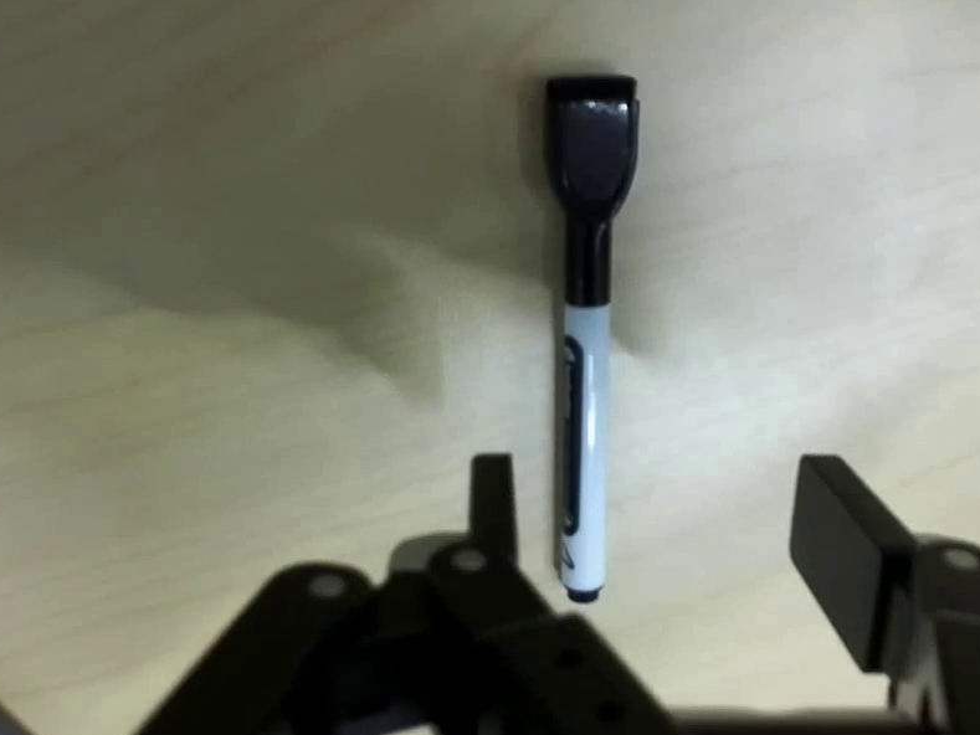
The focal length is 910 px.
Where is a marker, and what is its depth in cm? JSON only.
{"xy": [593, 106], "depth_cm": 18.2}
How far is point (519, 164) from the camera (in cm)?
19.4
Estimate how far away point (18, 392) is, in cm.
20.1
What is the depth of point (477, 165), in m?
0.193
